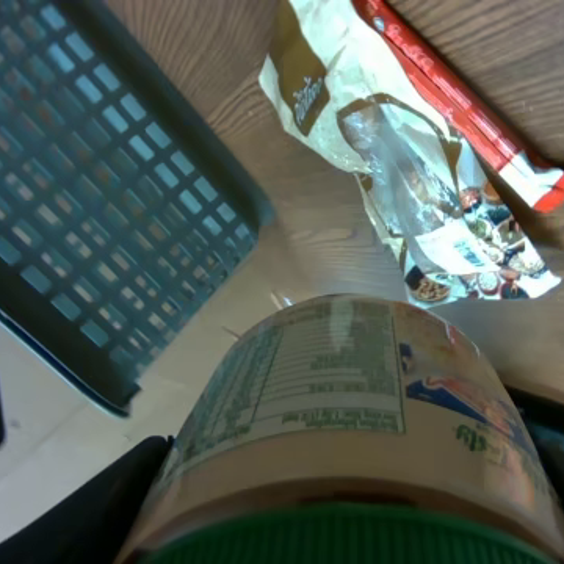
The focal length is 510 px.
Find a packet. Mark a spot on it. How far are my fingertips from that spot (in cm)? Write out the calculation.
Where the fingertips would meet: at (353, 466), depth ≈ 9.5 cm
Packet: at (375, 104), depth ≈ 28.9 cm
Ahead = object depth − fingertip depth = 28.9 − 9.5 = 19.4 cm
Right of the fingertips ≈ 1.2 cm
Down from the fingertips ≈ -13.5 cm
Distance = √(ahead² + right² + down²) = √(19.4² + 1.2² + (-13.5)²) = 23.7 cm
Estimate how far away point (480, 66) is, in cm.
24.0
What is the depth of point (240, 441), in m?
0.067
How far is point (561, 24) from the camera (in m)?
0.198
